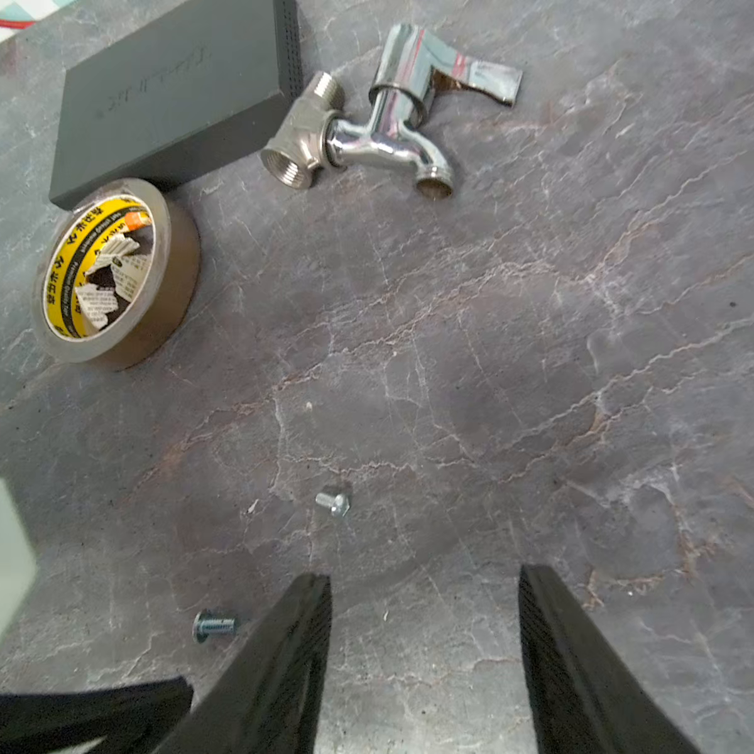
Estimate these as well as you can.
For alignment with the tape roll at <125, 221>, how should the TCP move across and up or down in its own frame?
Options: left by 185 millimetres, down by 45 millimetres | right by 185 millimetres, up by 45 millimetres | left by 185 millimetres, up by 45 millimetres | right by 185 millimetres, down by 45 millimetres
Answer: left by 185 millimetres, up by 45 millimetres
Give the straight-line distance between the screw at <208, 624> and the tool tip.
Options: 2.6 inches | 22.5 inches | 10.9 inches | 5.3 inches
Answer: 5.3 inches
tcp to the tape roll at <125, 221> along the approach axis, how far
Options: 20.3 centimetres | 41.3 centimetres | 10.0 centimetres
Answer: 20.3 centimetres
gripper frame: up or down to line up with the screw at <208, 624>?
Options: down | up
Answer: down
